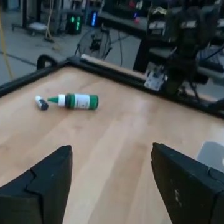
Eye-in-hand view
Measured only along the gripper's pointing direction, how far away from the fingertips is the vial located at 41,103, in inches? 13.6 in
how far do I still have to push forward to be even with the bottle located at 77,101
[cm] 36.4 cm
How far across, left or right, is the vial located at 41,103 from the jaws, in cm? 12.6 cm left
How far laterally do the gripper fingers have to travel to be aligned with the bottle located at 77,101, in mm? 46 mm left
